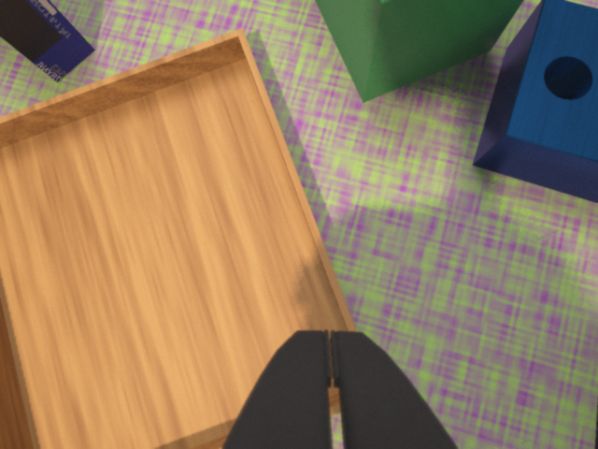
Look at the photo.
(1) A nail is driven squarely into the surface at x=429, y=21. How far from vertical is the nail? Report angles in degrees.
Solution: 90
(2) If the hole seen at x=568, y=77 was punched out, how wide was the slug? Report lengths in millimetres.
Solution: 19
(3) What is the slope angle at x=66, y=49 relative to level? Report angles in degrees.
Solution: 90
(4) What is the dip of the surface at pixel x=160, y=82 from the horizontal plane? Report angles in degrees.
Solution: 90
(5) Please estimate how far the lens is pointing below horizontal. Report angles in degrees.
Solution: 79
